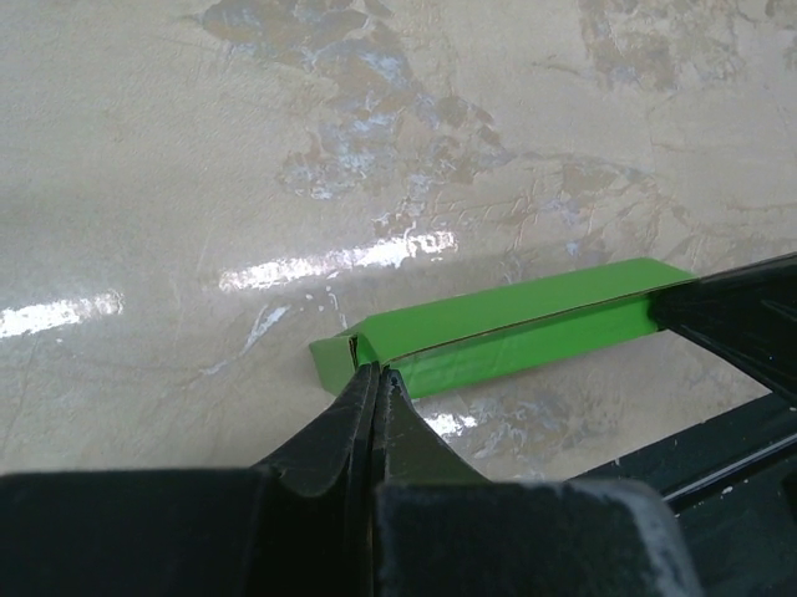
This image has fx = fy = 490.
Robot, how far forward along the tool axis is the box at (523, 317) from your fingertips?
About 2.3 cm along the axis.
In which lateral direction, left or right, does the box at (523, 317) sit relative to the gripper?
The box at (523, 317)? right.
